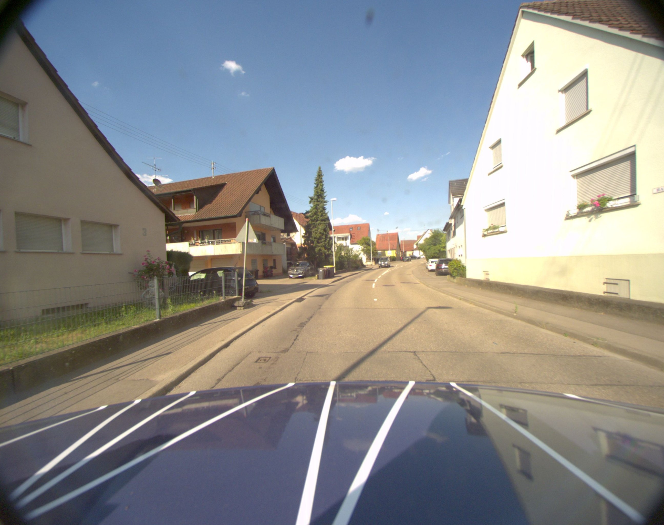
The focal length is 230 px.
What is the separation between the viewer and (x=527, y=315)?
301 inches

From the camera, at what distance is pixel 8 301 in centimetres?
561

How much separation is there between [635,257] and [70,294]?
14262 millimetres

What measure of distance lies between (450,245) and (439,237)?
1000 centimetres

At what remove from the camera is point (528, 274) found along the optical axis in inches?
319

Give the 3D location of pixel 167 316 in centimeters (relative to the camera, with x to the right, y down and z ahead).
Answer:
(-424, 130, 595)

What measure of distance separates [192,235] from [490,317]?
896 inches

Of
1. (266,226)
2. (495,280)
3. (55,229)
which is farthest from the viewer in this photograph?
(266,226)

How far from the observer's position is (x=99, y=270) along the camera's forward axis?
24.1 feet

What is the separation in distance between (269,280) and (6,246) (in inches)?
624

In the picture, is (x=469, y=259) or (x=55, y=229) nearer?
(x=55, y=229)

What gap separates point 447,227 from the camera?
3017 centimetres

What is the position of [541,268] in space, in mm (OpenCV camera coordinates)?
(6797, 109, 7627)

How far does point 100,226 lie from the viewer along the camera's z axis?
740cm

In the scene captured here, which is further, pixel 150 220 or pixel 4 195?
pixel 150 220

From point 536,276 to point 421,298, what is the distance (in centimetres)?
617

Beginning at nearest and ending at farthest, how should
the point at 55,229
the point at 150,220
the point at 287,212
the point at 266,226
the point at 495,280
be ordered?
1. the point at 55,229
2. the point at 150,220
3. the point at 495,280
4. the point at 266,226
5. the point at 287,212

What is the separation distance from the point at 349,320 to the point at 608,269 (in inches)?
273

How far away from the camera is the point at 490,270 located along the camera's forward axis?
10.3 metres

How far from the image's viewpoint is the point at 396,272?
4120cm

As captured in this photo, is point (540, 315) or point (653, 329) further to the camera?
point (540, 315)

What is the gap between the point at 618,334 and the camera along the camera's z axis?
5.09 m

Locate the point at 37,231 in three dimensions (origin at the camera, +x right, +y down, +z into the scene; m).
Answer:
(-7.95, -0.91, 6.26)
